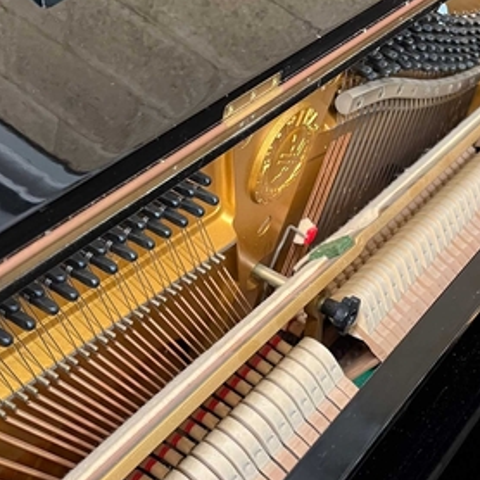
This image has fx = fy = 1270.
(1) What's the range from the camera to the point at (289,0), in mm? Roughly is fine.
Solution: 904 millimeters
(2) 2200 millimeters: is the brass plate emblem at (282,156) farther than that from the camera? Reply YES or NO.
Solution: NO
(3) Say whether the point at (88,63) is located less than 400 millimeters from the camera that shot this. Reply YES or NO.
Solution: NO
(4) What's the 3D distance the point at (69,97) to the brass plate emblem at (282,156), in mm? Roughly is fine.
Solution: 251 millimeters
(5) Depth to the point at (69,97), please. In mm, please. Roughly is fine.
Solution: 781 millimeters
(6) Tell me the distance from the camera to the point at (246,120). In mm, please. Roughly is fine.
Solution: 858 millimeters
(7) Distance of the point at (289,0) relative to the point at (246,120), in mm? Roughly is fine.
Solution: 107 millimeters
